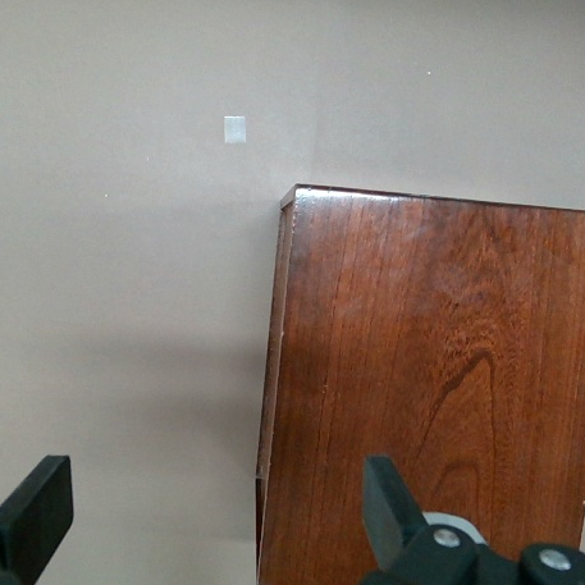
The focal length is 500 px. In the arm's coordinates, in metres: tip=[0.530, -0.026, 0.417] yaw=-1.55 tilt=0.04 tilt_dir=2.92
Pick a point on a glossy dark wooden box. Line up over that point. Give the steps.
Glossy dark wooden box: pixel (442, 328)
Going straight down, the gripper lands at: (243, 290)
Gap right in the image ~ 0.155 m
Gap up in the image ~ -0.002 m
Image right, in the arm's axes = (cos(yaw), sin(yaw)) = (cos(-1.55), sin(-1.55)) = (0.021, -1.000)
Image up, in the arm's axes = (-sin(yaw), cos(yaw)) = (1.000, 0.021)
Move = gap right * image right + gap up * image up = 0.155 * (0.021, -1.000) + (-0.002) * (1.000, 0.021) = (0.001, -0.155) m
Goal = tip + move = (0.530, -0.026) + (0.001, -0.155) = (0.531, -0.181) m
Distance to move = sqrt(0.001**2 + (-0.155)**2) = 0.155 m
Lined up before the move (within 0.02 m)? 0.155 >= 0.02, so no
